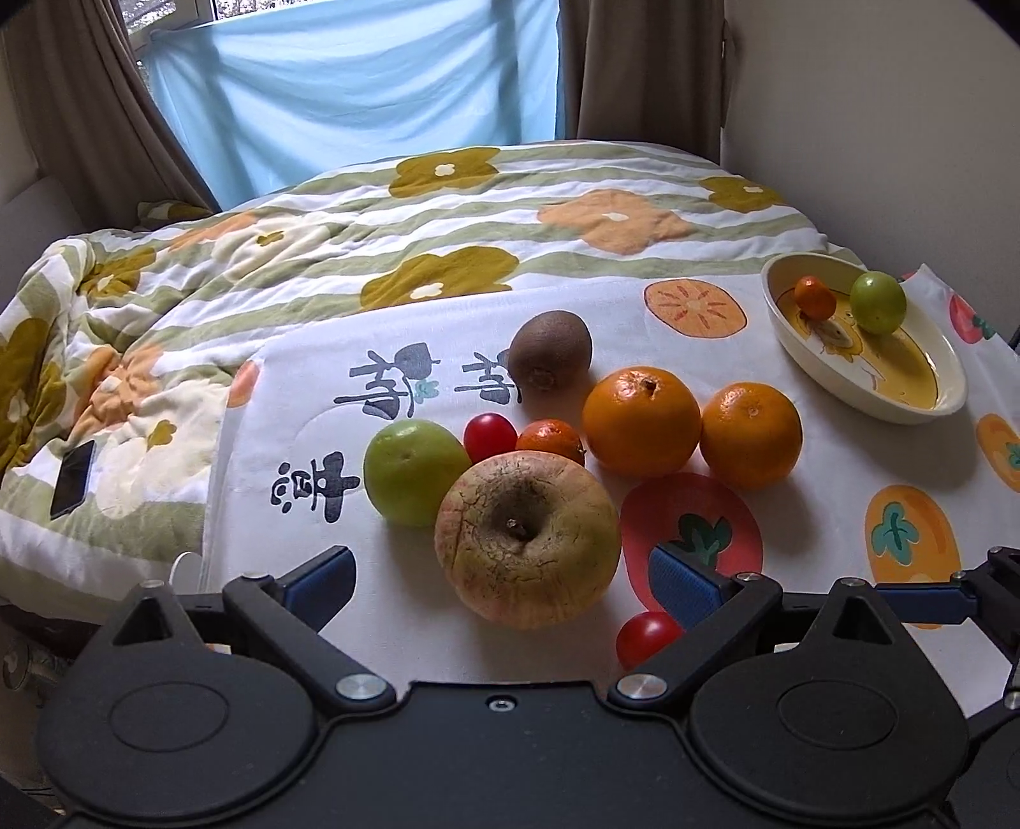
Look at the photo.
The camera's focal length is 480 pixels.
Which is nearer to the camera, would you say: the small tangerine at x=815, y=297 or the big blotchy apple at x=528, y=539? big blotchy apple
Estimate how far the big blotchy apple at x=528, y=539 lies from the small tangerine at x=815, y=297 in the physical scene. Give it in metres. 0.304
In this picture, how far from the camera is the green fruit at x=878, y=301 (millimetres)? 278
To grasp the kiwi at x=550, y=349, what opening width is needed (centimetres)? 5.1
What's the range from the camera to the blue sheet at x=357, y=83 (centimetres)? 110.0
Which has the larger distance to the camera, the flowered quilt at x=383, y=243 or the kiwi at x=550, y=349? flowered quilt
